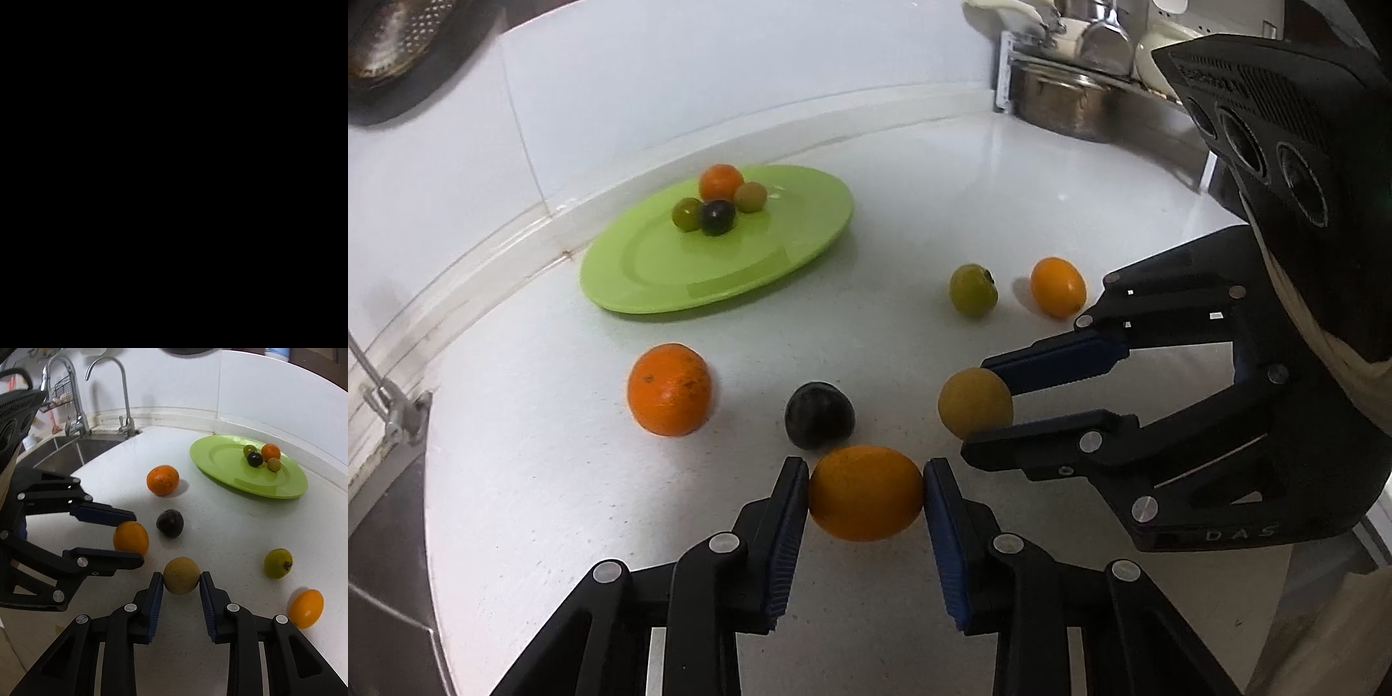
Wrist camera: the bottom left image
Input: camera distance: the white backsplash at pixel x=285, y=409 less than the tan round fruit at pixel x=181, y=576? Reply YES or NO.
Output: NO
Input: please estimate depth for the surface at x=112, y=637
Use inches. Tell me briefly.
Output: The z-distance from the camera to the surface at x=112, y=637 is 2.1 in.
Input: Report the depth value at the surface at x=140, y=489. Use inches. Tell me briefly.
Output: The range from the camera to the surface at x=140, y=489 is 8.8 in.
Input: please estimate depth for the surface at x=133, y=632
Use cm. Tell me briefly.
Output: The z-distance from the camera to the surface at x=133, y=632 is 6.0 cm.
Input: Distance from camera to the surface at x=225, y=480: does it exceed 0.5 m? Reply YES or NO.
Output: NO
